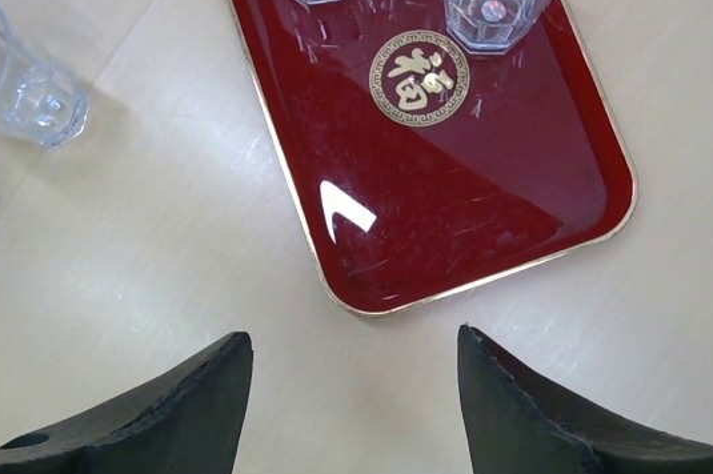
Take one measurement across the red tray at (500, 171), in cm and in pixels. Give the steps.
True size ≈ 16.7 cm
Opposite edges: (276, 142), (578, 42)
Apparent size = √((578 − 276)² + (142 − 42)²) = 318 px
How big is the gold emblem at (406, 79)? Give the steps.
True size ≈ 5.5 cm
Opposite edges: (369, 79), (469, 79)
Apparent size = 469 − 369 = 100 px
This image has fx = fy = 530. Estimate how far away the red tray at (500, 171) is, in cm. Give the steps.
Depth = focal length × true size ÷ apparent size = 530 × 16.7 ÷ 318 = 27.8 cm
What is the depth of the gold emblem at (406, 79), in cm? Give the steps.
Depth = focal length × true size ÷ apparent size = 530 × 5.5 ÷ 100 = 29.1 cm
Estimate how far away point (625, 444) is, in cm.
6.9
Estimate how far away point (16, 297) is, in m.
0.306
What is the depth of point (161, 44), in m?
0.308
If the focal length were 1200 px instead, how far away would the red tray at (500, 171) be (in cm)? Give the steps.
Depth = focal length × true size ÷ apparent size = 1200 × 16.7 ÷ 318 = 63.0 cm
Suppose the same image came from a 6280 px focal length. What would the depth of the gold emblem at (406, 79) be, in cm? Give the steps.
Depth = focal length × true size ÷ apparent size = 6280 × 5.5 ÷ 100 = 345.4 cm
